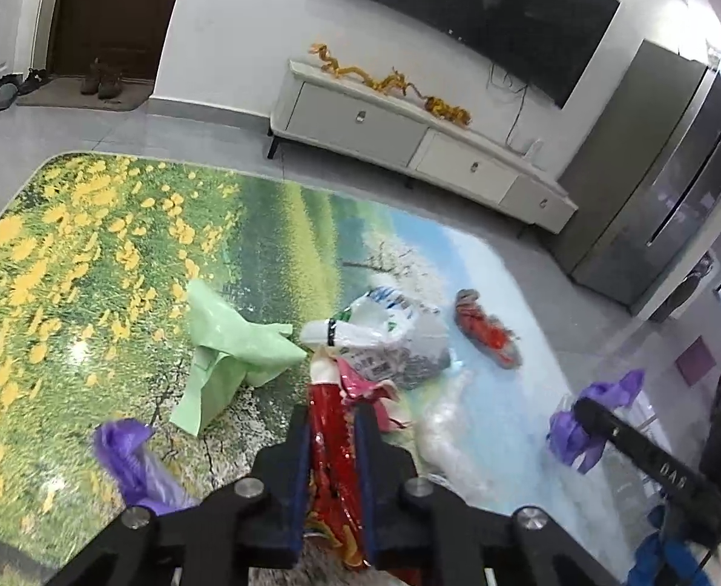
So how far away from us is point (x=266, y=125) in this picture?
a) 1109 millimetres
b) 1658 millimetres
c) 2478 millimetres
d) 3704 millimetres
b
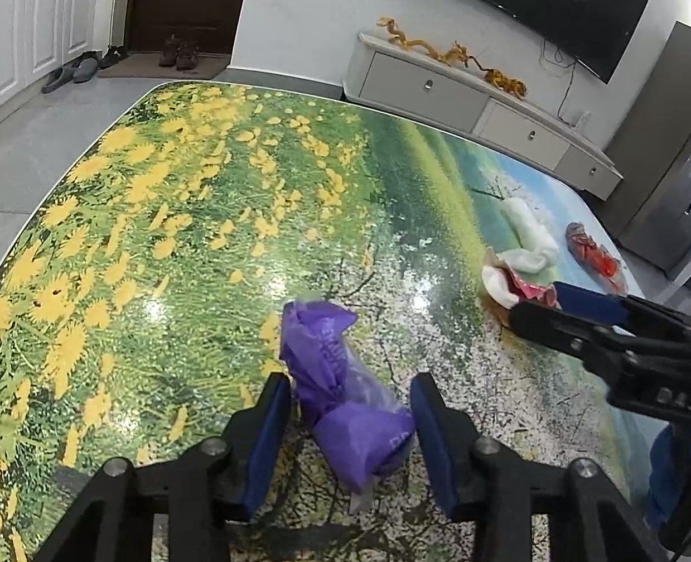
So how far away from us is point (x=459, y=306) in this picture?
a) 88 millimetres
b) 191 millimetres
b
